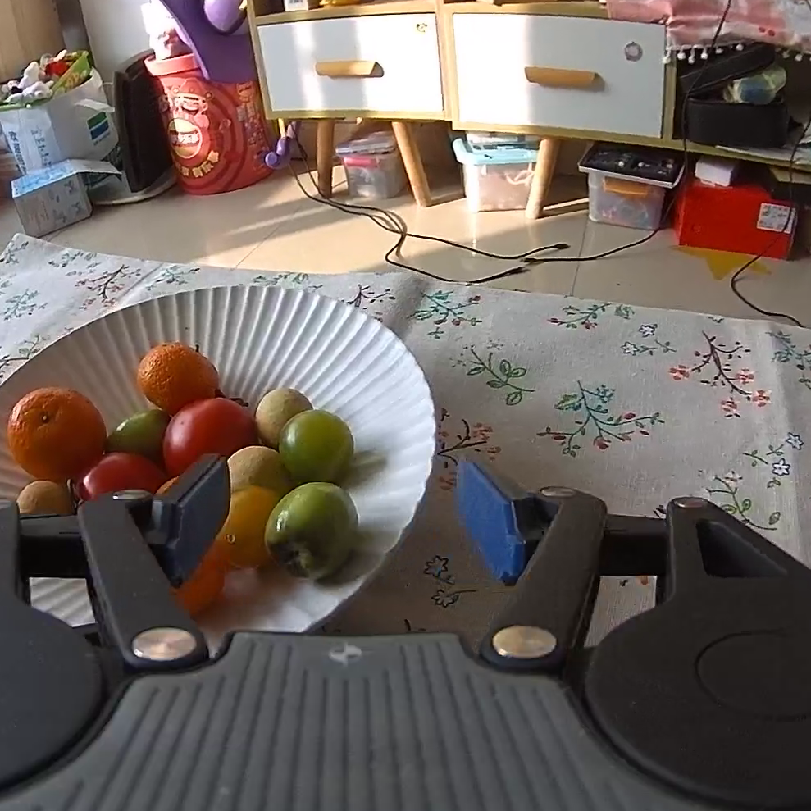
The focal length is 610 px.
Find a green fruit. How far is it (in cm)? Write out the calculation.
Pixel: (313, 523)
Edge pixels: (279, 500), (348, 558)
Apparent size = √((348 − 279)² + (558 − 500)²) = 90 px
True size ≈ 2.6 cm
Distance = focal length × true size ÷ apparent size = 610 × 2.6 ÷ 90 = 17.6 cm
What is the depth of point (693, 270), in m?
0.904
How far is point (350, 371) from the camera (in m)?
0.258
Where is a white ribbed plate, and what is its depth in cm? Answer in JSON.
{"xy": [267, 338], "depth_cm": 28.8}
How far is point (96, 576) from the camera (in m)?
0.068
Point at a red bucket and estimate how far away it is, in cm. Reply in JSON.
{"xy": [217, 130], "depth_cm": 131.6}
